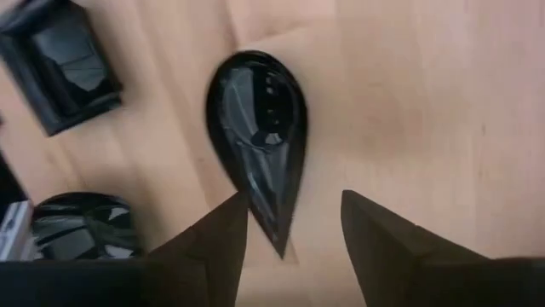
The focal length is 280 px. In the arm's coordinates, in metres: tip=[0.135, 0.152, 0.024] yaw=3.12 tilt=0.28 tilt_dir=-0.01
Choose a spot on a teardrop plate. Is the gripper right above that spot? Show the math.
Teardrop plate: pixel (258, 140)
Where the gripper would land: (310, 169)
Gap right in the picture: about -0.022 m
Gap up in the picture: about 0.018 m
Picture right, in the arm's axes = (cos(yaw), sin(yaw)) = (cos(3.12), sin(3.12)) = (-1.000, 0.022)
Picture up, in the arm's axes = (-sin(yaw), cos(yaw)) = (-0.022, -1.000)
Move = gap right * picture right + gap up * picture up = -0.022 * (-1.000, 0.022) + 0.018 * (-0.022, -1.000) = (0.022, -0.018) m
Goal = tip + move = (0.135, 0.152) + (0.022, -0.018) = (0.157, 0.134) m
Distance to move = sqrt(0.022^2 + (-0.018)^2) = 0.028 m
Lined up (within 0.02 m)? 0.028 >= 0.02, so no
